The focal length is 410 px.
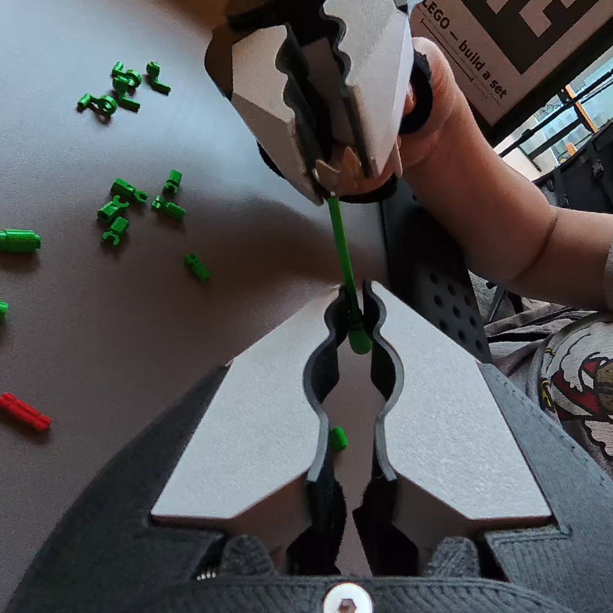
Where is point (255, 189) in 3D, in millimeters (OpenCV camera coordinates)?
(-27, -72, 261)

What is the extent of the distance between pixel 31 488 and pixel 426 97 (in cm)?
19.7

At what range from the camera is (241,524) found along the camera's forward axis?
0.213 feet

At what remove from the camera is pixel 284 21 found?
0.183 meters

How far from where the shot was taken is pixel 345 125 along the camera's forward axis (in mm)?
203

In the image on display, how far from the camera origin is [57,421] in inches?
5.66

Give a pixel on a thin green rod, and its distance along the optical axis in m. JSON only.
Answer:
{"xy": [342, 242], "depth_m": 0.125}

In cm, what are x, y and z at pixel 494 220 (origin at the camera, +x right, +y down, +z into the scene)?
(17.3, -7.9, 35.4)

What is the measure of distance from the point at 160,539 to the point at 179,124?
23.3cm

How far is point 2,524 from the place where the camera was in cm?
12.4

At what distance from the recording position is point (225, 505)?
0.221 feet

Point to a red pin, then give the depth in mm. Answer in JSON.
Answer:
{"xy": [22, 412], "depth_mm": 136}

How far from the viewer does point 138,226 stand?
0.198 metres

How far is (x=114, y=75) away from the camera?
233mm
